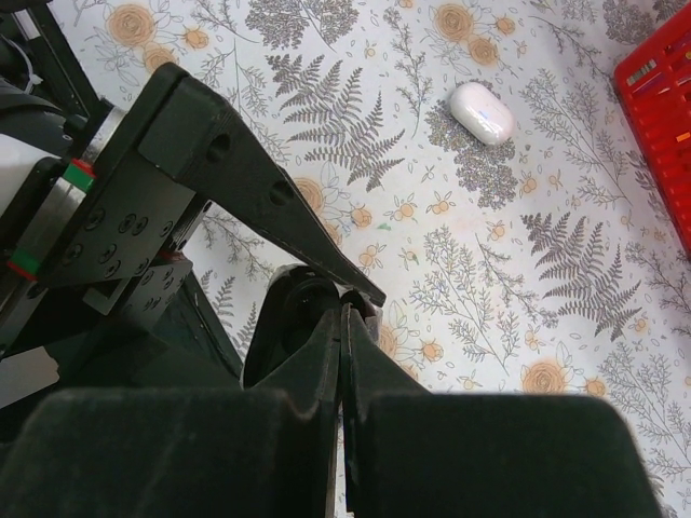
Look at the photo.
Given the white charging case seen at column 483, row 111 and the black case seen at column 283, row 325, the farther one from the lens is the white charging case.
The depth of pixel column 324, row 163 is 39.1 cm.
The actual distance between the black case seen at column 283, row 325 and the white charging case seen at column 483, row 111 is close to 32.1 cm.
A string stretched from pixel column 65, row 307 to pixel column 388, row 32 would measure 38.4 cm.
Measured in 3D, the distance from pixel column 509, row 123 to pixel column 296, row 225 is 32.6 cm.
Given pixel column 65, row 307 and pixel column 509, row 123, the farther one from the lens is pixel column 509, row 123.
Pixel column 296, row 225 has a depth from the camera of 14.3 cm.
